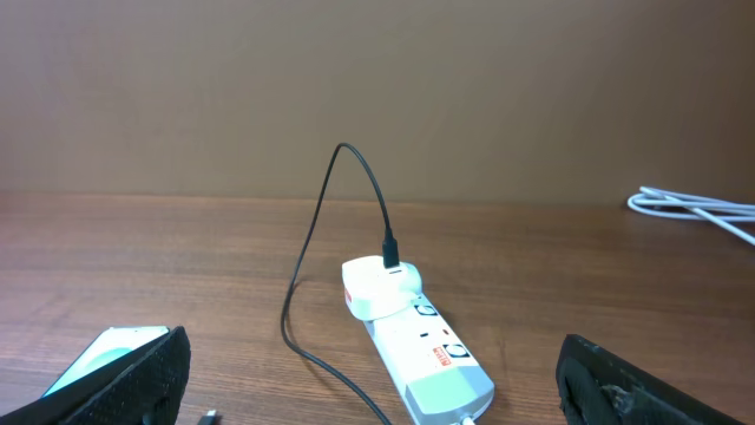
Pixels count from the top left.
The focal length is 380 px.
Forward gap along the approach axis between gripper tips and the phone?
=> That'd be 19.5 cm.
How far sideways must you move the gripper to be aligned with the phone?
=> 23.6 cm to the left, approximately.
